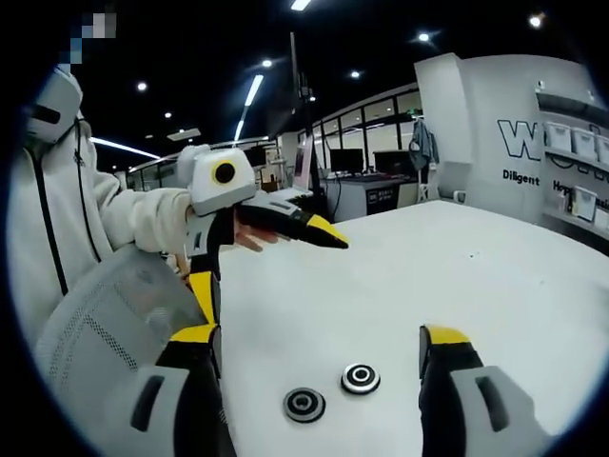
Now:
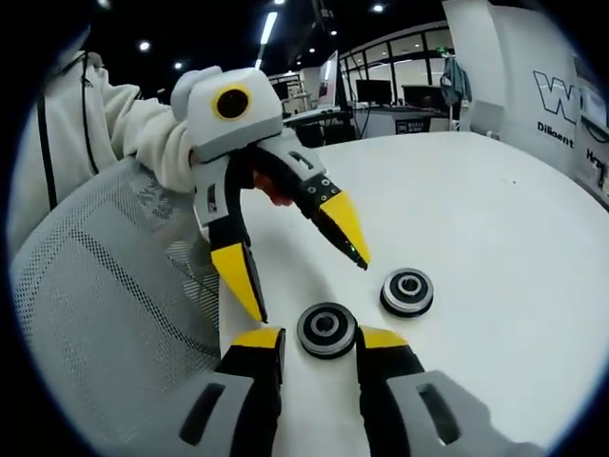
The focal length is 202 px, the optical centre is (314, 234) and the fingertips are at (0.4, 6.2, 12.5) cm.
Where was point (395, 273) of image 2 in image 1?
[351, 367]
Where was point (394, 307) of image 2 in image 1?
[350, 389]
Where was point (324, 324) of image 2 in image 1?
[302, 401]
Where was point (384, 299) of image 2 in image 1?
[343, 383]
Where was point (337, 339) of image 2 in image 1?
[311, 411]
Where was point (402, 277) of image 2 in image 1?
[356, 369]
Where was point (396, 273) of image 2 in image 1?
[351, 367]
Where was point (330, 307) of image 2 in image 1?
[306, 390]
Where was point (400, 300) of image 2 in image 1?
[354, 384]
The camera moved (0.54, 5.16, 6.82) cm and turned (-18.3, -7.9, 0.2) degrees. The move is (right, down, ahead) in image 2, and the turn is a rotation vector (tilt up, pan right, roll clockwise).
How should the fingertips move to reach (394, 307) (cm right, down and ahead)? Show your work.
In image 1: (350, 389)
Lens distortion: significant, but it mostly cancels in the depth
Without the rotation = (350, 389) rotated by (18.3, 7.9, -0.2) degrees = (372, 307)
Disparity in x = 372 - 394 = -22 px
Pixels from centre = 372 - 314 = 58 px
Depth = (focal length * move right - pixels from centre * move ahead) / disparity = (202 * 0.54 - 58 * 6.82) / (-22) = (109.08 - 395.56) / (-22) = -286.48 / (-22) = 13.0 cm
Right of the camera: about 5.7 cm
Down from the camera: about 5.3 cm
Offset = (right, down, depth) - fingertips = (5.7, 5.3, 13.0) - (0.4, 6.2, 12.5) = (5.3, -0.9, 0.5) cm
Between the fingers? no
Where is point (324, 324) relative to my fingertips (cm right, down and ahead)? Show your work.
In image 1: (302, 401)
Lens distortion: too large to triangulate
Estimated depth: about 13.1 cm
Right of the camera: about 0.7 cm
Down from the camera: about 6.3 cm
Offset = (right, down, depth) - fingertips = (0.7, 6.3, 13.1) - (0.4, 6.2, 12.5) = (0.3, 0.1, 0.6) cm
Between the fingers? maybe
